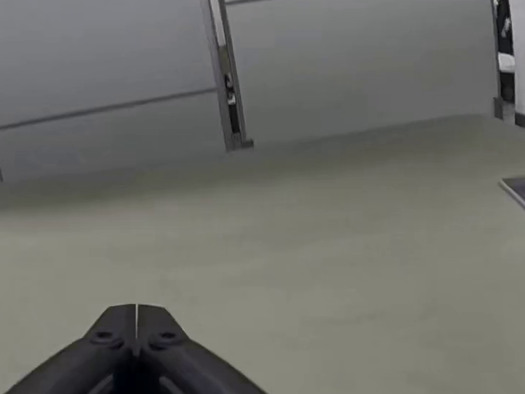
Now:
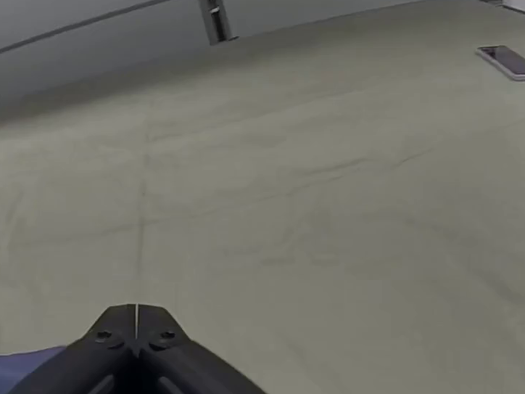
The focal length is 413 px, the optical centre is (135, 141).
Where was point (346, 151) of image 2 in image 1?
[369, 301]
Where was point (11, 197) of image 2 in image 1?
[12, 304]
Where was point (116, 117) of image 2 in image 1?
[128, 228]
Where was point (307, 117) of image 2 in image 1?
[330, 256]
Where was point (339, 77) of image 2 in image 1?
[362, 208]
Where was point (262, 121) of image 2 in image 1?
[283, 256]
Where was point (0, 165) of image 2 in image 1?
[2, 262]
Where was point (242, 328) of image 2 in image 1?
out of view
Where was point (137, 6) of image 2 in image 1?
[155, 99]
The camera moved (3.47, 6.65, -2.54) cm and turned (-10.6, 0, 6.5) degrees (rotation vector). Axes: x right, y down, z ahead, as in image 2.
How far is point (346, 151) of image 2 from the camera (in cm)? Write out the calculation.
Same point in image 1: (369, 301)
Lens distortion: too large to triangulate
Depth by eye ≈ 47.7 cm
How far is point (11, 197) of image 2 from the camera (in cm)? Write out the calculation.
Same point in image 1: (12, 304)
Lens distortion: too large to triangulate
Depth by eye ≈ 64.0 cm
